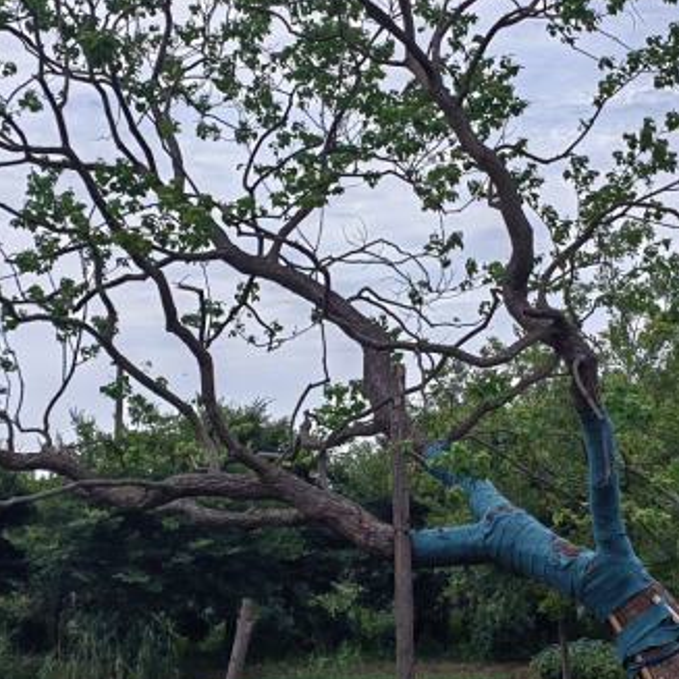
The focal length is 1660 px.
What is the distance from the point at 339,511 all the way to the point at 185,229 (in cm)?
199

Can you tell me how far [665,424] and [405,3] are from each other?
600 centimetres

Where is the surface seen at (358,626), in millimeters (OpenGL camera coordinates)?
(290, -4389, -25692)

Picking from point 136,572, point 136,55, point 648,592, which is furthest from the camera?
point 136,572

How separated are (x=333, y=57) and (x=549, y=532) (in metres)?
2.98

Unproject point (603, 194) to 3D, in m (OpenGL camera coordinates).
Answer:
(1.45, 0.80, -9.06)

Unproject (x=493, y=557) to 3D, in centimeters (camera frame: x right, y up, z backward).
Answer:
(83, -117, -897)

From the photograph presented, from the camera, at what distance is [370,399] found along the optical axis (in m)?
9.55

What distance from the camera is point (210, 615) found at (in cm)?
2430

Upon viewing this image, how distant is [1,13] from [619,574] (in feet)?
14.9

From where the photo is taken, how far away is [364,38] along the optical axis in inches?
373

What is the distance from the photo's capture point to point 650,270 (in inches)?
353

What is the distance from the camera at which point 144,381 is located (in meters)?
9.09

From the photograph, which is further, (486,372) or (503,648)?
(503,648)

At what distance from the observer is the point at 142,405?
10017 millimetres

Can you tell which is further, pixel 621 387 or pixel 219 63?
pixel 219 63

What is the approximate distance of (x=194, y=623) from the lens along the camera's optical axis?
82.7 feet

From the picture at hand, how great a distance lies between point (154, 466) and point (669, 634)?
4093mm

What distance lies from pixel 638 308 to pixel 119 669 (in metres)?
14.8

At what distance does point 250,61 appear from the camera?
388 inches

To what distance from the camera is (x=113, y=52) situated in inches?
358

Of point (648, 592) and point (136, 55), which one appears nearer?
point (648, 592)

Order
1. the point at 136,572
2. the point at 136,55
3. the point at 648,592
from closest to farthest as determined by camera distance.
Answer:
the point at 648,592
the point at 136,55
the point at 136,572
